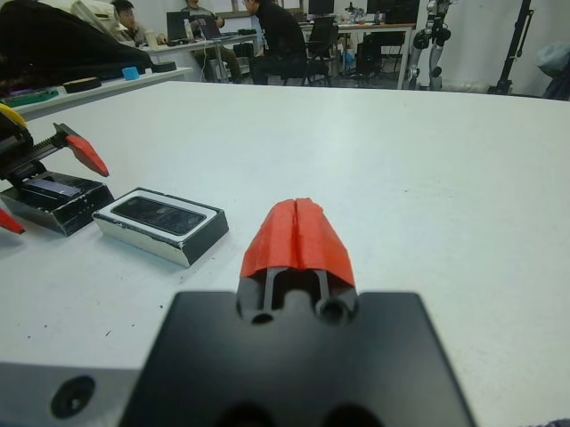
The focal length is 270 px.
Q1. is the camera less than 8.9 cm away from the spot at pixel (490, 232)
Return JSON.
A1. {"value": false}

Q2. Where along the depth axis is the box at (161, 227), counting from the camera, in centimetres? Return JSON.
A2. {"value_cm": 20.3}

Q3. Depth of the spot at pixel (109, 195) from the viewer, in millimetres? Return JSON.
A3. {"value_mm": 264}

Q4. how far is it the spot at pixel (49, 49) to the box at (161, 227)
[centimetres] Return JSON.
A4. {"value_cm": 123.9}

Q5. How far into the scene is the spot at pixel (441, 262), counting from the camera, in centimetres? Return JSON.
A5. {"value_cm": 18.3}

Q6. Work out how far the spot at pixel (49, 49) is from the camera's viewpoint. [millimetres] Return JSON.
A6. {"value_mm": 916}

